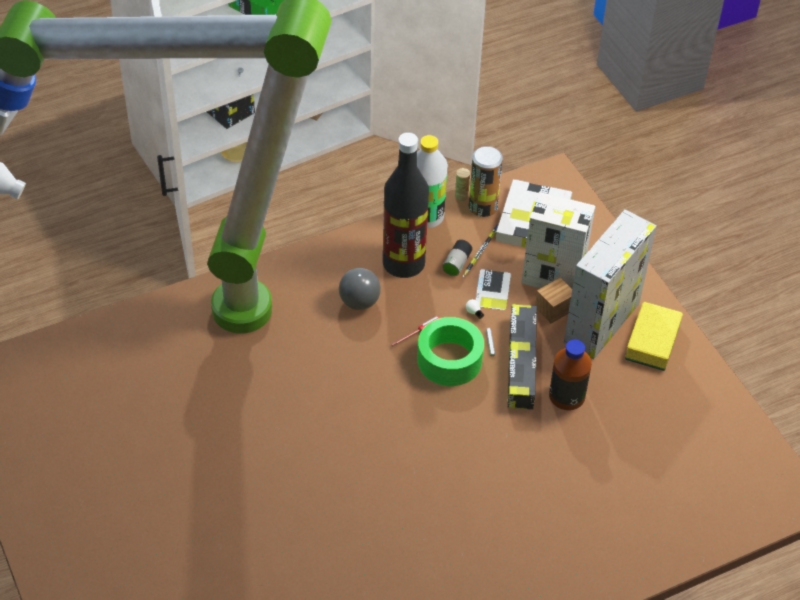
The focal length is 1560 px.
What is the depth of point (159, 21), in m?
2.244
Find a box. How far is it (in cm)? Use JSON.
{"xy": [609, 282], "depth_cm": 248.7}
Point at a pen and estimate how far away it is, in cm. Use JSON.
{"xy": [481, 250], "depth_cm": 278.1}
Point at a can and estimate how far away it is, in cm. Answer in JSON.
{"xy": [485, 181], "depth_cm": 276.7}
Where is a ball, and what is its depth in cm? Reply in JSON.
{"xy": [359, 289], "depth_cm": 264.2}
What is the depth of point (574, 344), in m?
2.491
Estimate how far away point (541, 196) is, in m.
2.644
